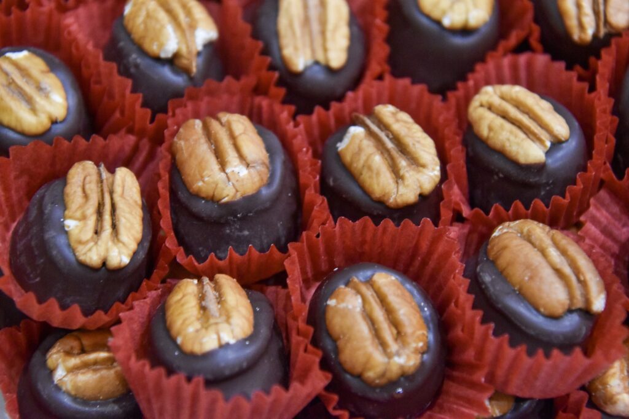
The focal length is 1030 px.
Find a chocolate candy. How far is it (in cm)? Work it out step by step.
Location: (398, 389)
Edges: (333, 273), (417, 415)
Size in pixels = sqrt((417 - 333)^2 + (415 - 273)^2) = 165 px
Real size ≈ 3.2 cm
Distance = focal length * real size / size in pixels = 1030 * 3.2 / 165 = 20.0 cm
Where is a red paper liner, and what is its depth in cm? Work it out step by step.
Location: (417, 265)
Edges: (322, 227), (492, 389)
Size in pixels = sqrt((492 - 322)^2 + (389 - 227)^2) = 235 px
Real size ≈ 4.9 cm
Distance = focal length * real size / size in pixels = 1030 * 4.9 / 235 = 21.5 cm
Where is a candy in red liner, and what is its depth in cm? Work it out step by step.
Location: (293, 153)
Edges: (242, 283), (248, 96)
Size in pixels = sqrt((248 - 242)^2 + (283 - 96)^2) = 187 px
Real size ≈ 4.1 cm
Distance = focal length * real size / size in pixels = 1030 * 4.1 / 187 = 22.6 cm
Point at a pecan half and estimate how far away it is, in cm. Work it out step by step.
Location: (546, 267)
Edges: (494, 231), (604, 308)
Size in pixels = sqrt((604 - 494)^2 + (308 - 231)^2) = 134 px
Real size ≈ 2.6 cm
Distance = focal length * real size / size in pixels = 1030 * 2.6 / 134 = 20.0 cm
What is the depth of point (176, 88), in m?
0.238
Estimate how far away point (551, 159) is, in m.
0.221
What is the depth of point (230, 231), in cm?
21.5
